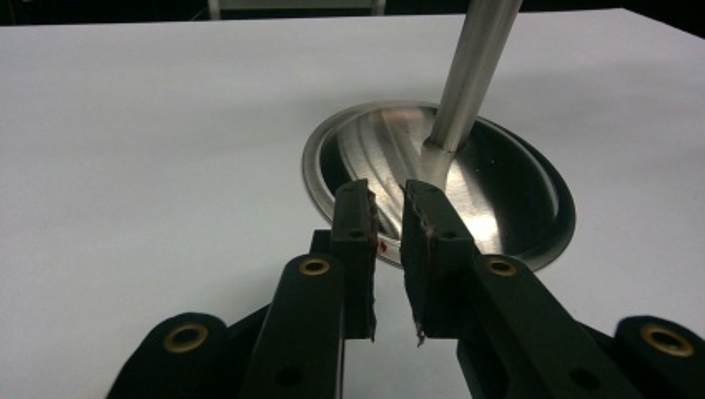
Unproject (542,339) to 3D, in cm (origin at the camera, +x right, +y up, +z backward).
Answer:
(2.7, -1.9, -4.9)

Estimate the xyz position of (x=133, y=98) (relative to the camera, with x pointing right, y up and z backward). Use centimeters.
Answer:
(-13.3, 6.1, -21.9)

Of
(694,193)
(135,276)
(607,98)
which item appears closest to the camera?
(135,276)

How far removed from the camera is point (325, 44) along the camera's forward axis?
0.32 metres

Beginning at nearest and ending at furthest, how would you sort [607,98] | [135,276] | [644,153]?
[135,276]
[644,153]
[607,98]

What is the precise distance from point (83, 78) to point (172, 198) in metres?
0.14

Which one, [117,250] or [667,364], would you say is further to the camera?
[117,250]

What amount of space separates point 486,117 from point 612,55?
251 millimetres

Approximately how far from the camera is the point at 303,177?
184mm

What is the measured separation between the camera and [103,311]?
0.398 ft

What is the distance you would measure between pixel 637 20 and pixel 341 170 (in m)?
0.59

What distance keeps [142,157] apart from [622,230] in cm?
24.6

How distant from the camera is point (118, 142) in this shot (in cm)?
18.8

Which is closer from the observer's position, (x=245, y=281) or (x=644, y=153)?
(x=245, y=281)

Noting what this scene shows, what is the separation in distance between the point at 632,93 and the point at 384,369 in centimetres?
34.2

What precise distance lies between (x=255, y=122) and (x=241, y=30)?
0.15 m

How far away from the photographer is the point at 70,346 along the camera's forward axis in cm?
11.2

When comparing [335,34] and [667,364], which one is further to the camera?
[335,34]

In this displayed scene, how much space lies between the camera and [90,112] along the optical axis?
203 millimetres

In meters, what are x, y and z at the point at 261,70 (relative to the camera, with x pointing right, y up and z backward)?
(-0.066, 0.095, -0.265)

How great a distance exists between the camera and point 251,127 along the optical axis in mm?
210

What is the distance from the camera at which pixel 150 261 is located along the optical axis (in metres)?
0.14

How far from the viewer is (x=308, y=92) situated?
24.9 centimetres
